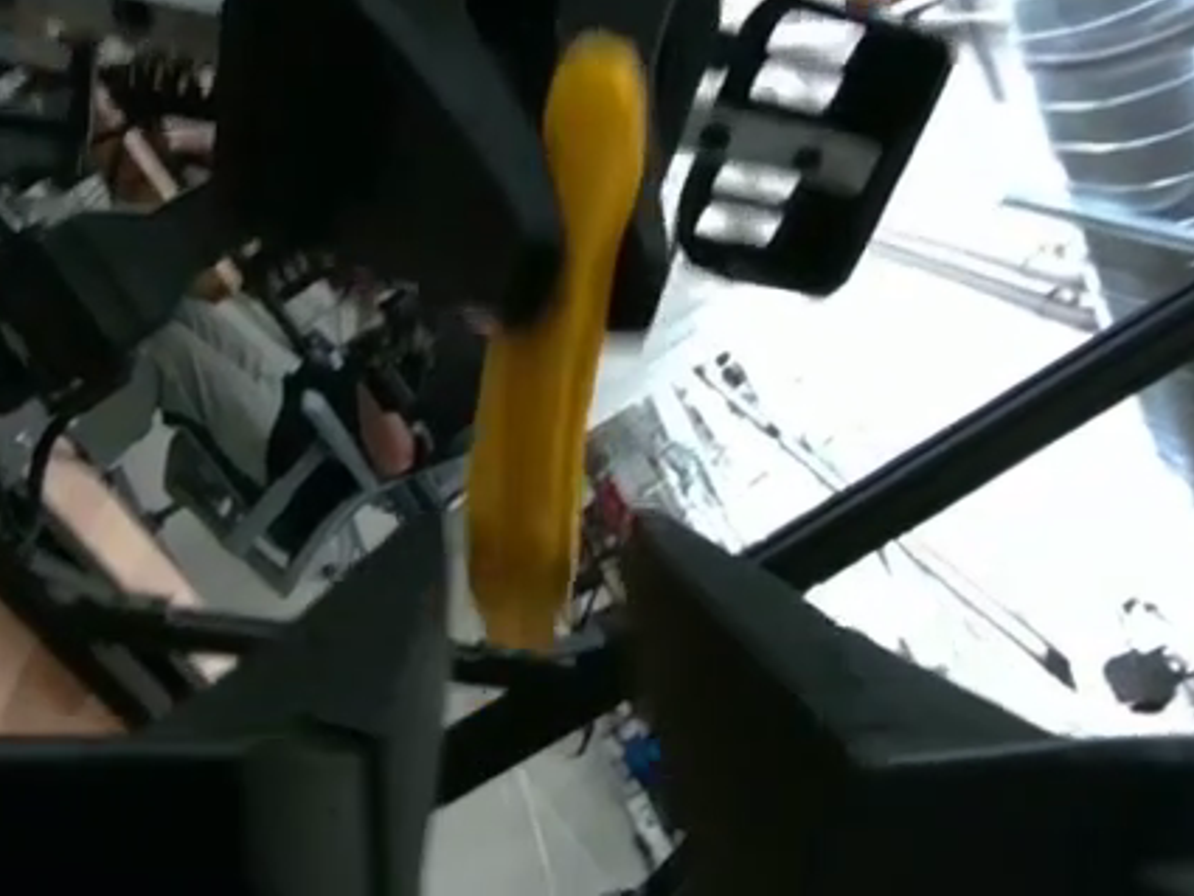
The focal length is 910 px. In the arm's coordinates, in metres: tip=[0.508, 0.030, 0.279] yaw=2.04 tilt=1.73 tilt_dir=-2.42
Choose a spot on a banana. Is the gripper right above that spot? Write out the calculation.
Banana: pixel (515, 585)
Spot straight below the gripper: below the picture
Gap right in the picture ≈ 0.003 m
Gap up in the picture ≈ 0.011 m
Picture right, in the arm's axes = (cos(yaw), sin(yaw)) = (cos(2.04), sin(2.04)) = (-0.452, 0.892)
Picture up, in the arm's axes = (-sin(yaw), cos(yaw)) = (-0.892, -0.452)
Move = gap right · picture right + gap up · picture up = 0.003 · (-0.452, 0.892) + 0.011 · (-0.892, -0.452) = (-0.011, -0.002) m
New position = tip + move = (0.508, 0.030) + (-0.011, -0.002) = (0.497, 0.028) m
Length of the move = √((-0.011)² + (-0.002)²) = 0.011 m
Lined up (within 0.02 m)? 0.011 < 0.02, so yes
